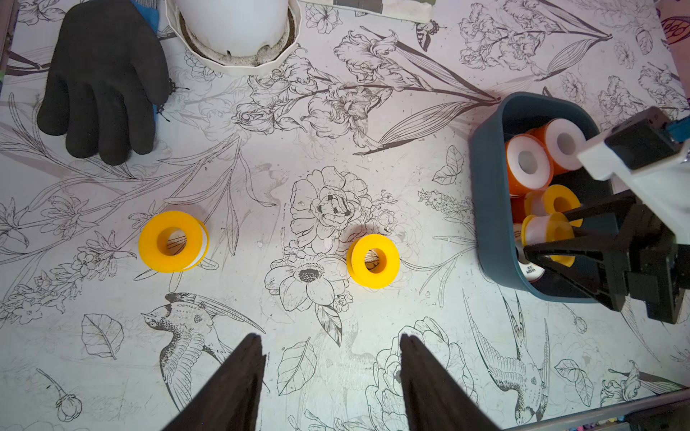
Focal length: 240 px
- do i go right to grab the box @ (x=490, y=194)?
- Yes
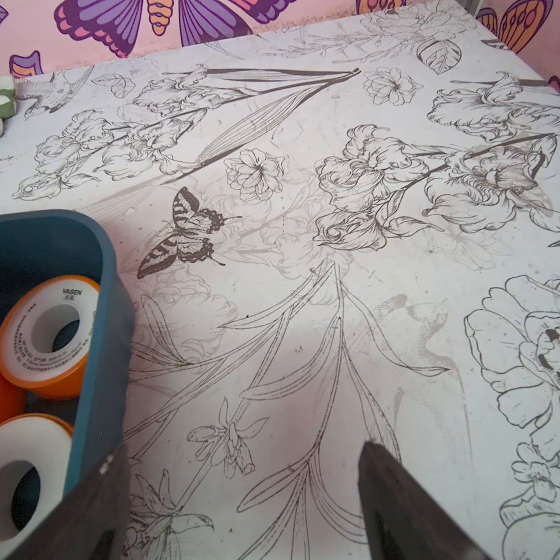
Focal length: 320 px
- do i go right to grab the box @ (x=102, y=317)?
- No
